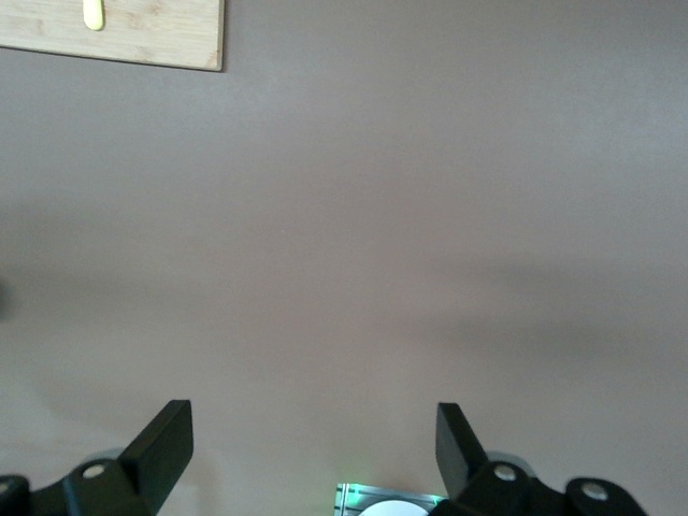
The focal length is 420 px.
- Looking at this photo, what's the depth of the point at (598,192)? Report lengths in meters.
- About 0.546m from the camera.
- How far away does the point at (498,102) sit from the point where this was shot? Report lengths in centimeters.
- 52.7cm.
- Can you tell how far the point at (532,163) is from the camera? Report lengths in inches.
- It's about 21.4in away.
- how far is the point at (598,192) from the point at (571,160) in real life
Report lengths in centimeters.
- Looks like 5.8cm.
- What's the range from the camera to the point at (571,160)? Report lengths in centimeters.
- About 53.8cm from the camera.
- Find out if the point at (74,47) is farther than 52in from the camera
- no
